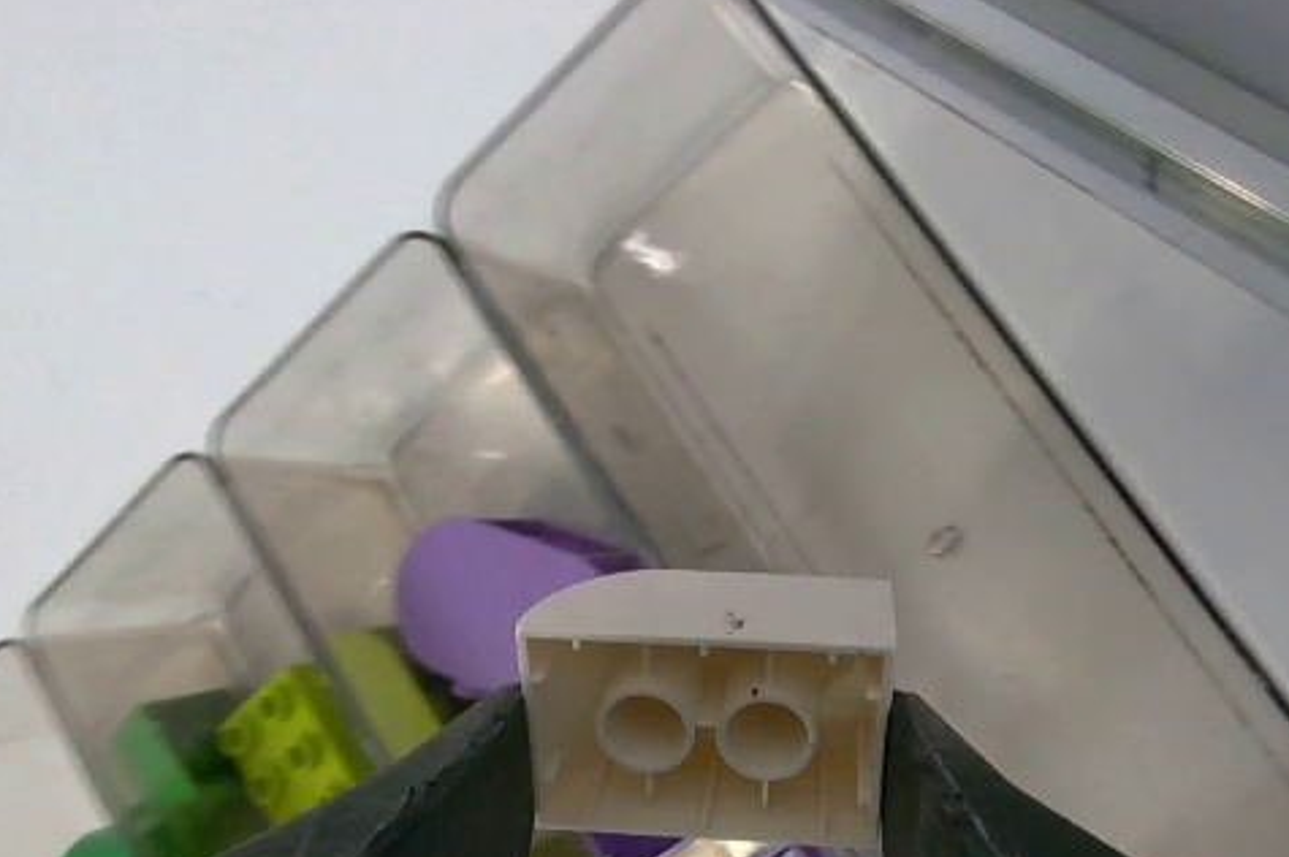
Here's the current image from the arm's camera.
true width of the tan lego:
4.6 centimeters
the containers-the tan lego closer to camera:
The tan lego
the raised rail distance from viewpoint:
23.0 centimeters
